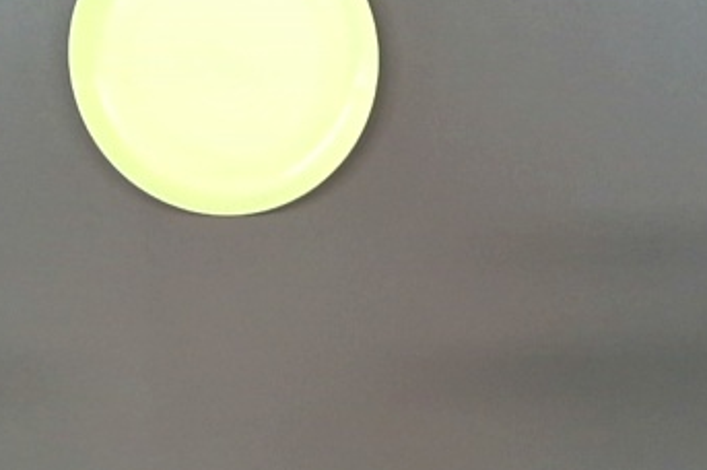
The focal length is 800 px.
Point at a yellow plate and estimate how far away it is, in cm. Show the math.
Pixel: (221, 42)
Endpoints: (69, 55), (376, 55)
Size in the image = 376 - 69 = 307 px
True size ≈ 18.5 cm
Depth = focal length · true size / size in the image = 800 · 18.5 / 307 = 48.2 cm
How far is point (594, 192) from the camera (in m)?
0.509
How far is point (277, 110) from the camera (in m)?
0.497
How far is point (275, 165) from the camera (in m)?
0.504
